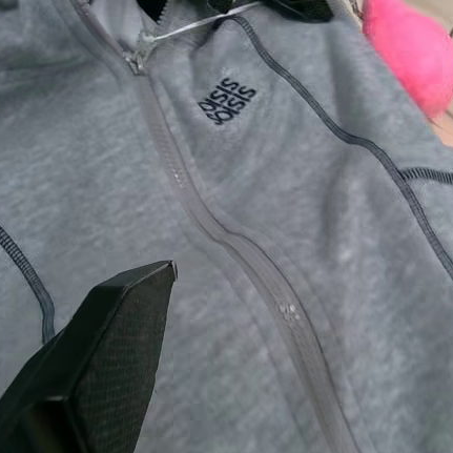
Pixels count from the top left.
**Suppose the image is mirrored top-to-bottom; is the zip at <242, 256> then positioned lower in it than the small dark logo at <225, 101>?**
no

**If the robot must leave behind whichever item appears nearer the top of the photo, which of the zip at <242, 256> or the small dark logo at <225, 101> does it take?**
the zip

